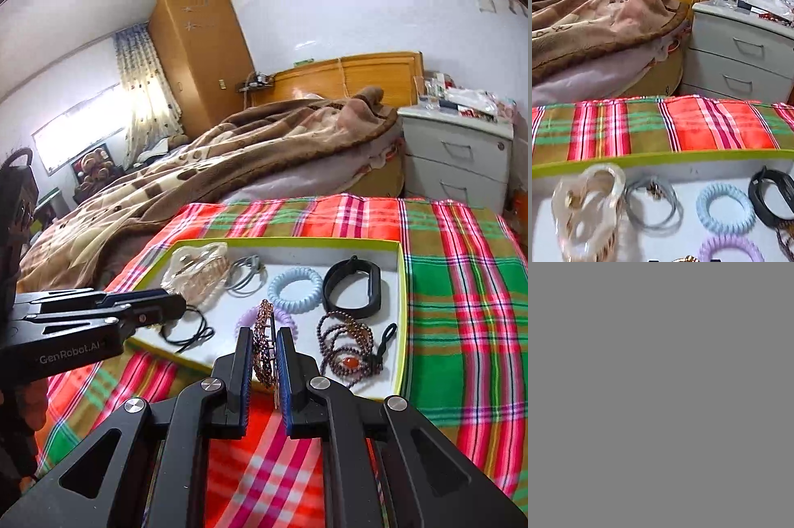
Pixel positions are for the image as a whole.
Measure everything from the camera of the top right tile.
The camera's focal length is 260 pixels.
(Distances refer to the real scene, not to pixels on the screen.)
Measured point to point, pixel 688,70 and pixel 683,143 are 697 millimetres apart.
As the crow flies, pixel 693,107 to pixel 785,136 is 133 millimetres.
The distance from the camera to pixel 785,136 comes out to 332 millimetres.
Of pixel 683,143 and pixel 693,107, the one nearer the lens is pixel 683,143.
Pixel 791,232 appears at a camera distance of 196 millimetres.
The distance from the camera to pixel 656,32 is 676 millimetres.
